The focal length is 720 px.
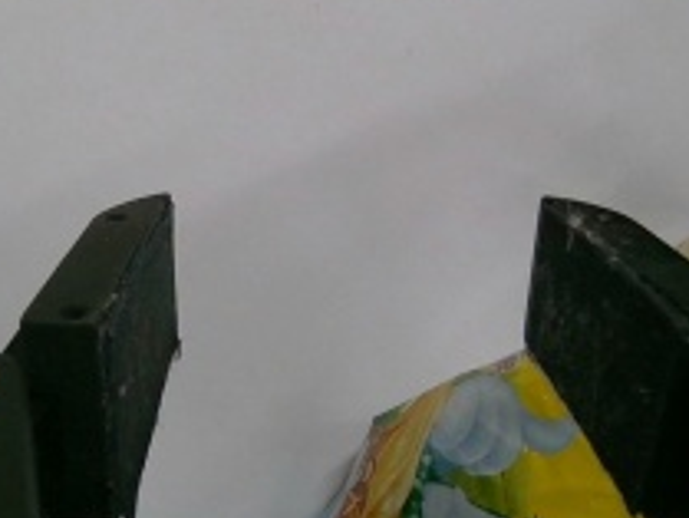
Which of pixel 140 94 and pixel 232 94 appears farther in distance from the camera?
pixel 232 94

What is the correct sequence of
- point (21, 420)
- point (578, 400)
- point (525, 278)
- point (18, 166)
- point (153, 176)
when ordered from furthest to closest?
point (525, 278), point (153, 176), point (18, 166), point (578, 400), point (21, 420)

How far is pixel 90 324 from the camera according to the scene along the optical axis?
0.072m

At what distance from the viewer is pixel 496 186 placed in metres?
0.343

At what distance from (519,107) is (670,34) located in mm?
175

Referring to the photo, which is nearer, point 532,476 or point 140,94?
point 532,476

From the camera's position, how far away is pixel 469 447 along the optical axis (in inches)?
6.90

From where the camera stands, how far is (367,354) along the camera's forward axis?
0.268m

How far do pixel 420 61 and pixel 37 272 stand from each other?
0.221m

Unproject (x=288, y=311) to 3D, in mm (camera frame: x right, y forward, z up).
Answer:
(-21, 262, -19)

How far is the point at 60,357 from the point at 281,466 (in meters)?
0.172

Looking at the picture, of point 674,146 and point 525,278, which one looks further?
point 674,146

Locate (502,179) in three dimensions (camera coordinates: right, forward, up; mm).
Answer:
(74, 348, 38)

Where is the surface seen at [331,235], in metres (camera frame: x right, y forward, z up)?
(-0.006, 0.287, 0.009)

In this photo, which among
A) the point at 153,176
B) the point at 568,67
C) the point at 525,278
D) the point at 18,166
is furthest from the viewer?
the point at 568,67

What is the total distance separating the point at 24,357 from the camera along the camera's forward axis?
0.236 ft

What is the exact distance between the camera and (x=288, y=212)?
283 mm

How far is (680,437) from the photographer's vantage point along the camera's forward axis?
79 mm

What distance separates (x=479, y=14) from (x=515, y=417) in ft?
0.964

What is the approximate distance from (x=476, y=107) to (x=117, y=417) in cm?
31.6

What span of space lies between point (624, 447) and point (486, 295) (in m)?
0.224

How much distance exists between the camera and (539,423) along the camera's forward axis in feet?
0.550

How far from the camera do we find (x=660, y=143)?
16.58 inches
